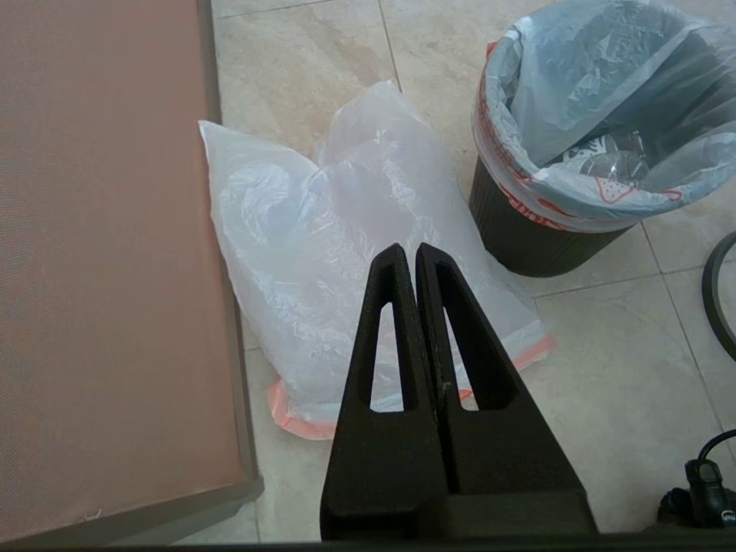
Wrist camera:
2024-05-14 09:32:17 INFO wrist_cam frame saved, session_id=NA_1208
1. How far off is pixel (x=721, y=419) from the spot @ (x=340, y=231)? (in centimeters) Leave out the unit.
55.9
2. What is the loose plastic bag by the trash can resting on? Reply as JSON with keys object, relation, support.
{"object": "loose plastic bag", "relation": "on", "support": "tiled floor"}
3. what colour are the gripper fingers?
The gripper fingers are black.
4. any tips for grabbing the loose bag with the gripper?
Pinch a raised fold of the plastic and lift slowly so it doesn't slip or tear.
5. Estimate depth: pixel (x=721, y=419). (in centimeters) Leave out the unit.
64.8
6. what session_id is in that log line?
The session_id is NA_1208.
